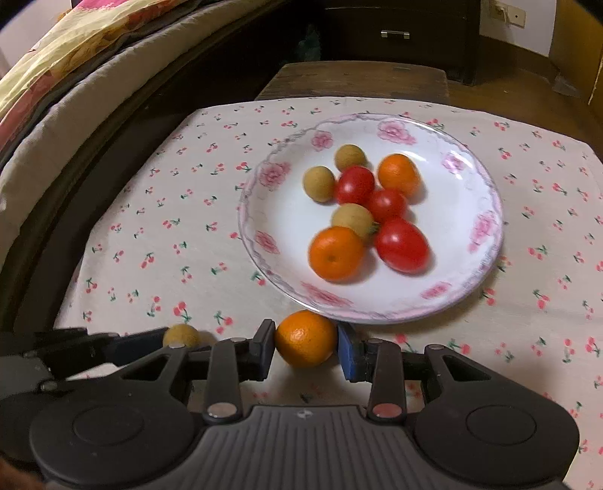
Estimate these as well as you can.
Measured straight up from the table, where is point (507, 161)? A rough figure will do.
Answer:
It's 0 cm up.
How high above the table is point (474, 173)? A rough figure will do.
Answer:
It's 3 cm up.
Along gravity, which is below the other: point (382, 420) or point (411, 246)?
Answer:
Point (411, 246) is lower.
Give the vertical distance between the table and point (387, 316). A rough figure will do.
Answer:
Its height is 3 cm.
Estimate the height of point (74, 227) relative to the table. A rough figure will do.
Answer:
It's 3 cm up.
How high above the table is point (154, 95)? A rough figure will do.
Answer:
It's 6 cm up.
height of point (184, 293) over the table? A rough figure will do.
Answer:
Its height is 0 cm.
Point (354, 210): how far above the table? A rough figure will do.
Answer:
Its height is 3 cm.
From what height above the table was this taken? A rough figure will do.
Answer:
The camera is at 18 cm.
